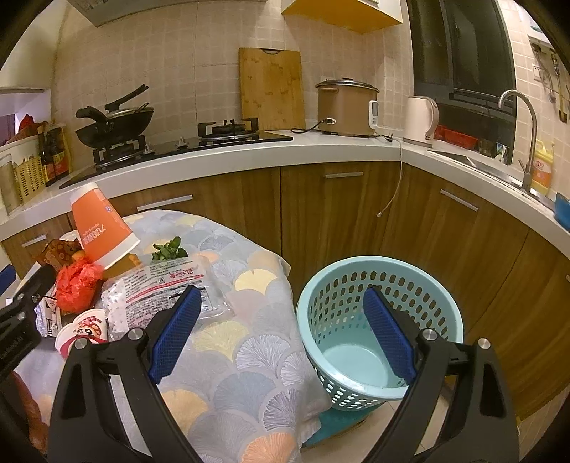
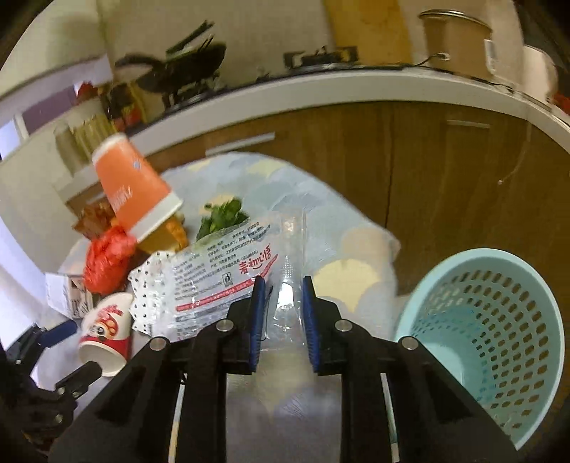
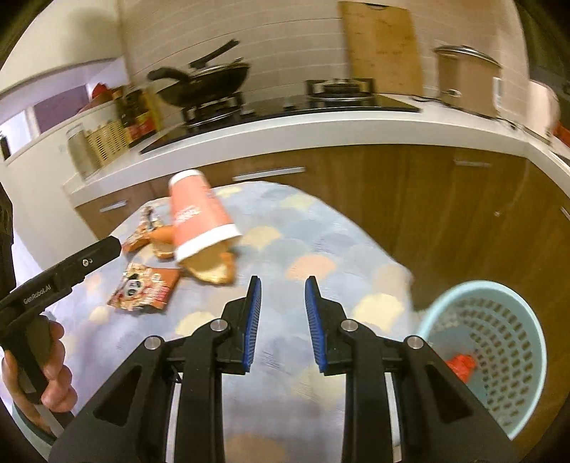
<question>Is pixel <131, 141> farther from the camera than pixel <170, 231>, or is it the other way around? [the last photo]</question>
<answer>Pixel <131, 141> sits farther back.</answer>
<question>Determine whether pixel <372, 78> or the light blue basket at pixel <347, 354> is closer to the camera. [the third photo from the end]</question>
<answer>The light blue basket at pixel <347, 354> is in front.</answer>
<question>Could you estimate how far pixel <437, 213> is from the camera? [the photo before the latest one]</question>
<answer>That's 0.492 meters.</answer>
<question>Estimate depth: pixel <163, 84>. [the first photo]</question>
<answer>Close to 0.713 meters.</answer>
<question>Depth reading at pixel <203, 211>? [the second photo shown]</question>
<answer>Its depth is about 0.272 meters.</answer>
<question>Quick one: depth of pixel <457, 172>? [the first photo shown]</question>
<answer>Approximately 0.465 meters.</answer>
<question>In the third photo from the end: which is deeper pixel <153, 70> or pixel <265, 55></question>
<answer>Pixel <265, 55> is the farther one.</answer>
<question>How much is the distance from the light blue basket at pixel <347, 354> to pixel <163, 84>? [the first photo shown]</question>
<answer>Looks like 1.214 meters.</answer>
